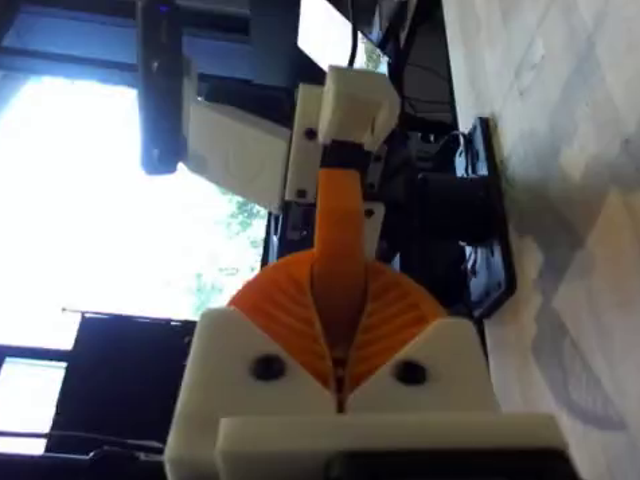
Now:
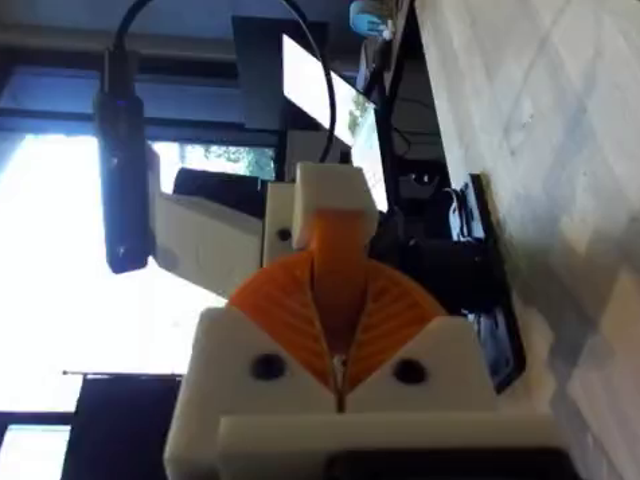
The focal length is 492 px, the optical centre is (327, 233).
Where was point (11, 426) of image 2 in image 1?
[8, 359]
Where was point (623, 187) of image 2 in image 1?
[621, 114]
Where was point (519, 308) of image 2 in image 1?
[514, 237]
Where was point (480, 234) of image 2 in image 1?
[484, 172]
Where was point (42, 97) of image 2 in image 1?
[47, 38]
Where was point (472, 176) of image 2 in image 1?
[481, 119]
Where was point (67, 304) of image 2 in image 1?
[66, 248]
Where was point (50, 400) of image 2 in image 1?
[46, 336]
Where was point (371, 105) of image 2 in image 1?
[385, 58]
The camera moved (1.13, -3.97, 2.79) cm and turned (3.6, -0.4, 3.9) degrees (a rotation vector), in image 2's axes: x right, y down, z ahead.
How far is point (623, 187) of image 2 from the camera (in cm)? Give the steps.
Match in image 1: (621, 114)
Lens distortion: small
With the camera's turn undone = (621, 114) rotated by (-3.6, 0.4, -3.9) degrees = (614, 126)
Parallax in y = 126 - 187 = -61 px
Pixels from centre = 126 - 233 = -107 px
Depth = (focal length * move down - pixels from centre * move ahead) / parallax = (492 * (-3.97) - (-107) * 2.79) / (-61) = (-1953.24 - (-298.53)) / (-61) = -1654.71 / (-61) = 27.1 cm
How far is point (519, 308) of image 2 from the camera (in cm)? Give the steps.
Match in image 1: (514, 237)
Lens distortion: small
With the camera's turn undone = (514, 237) rotated by (-3.6, 0.4, -3.9) degrees = (519, 255)
Parallax in y = 255 - 308 = -53 px
Pixels from centre = 255 - 233 = 22 px
Depth = (focal length * move down - pixels from centre * move ahead) / parallax = (492 * (-3.97) - 22 * 2.79) / (-53) = (-1953.24 - 61.38) / (-53) = -2014.62 / (-53) = 38.0 cm
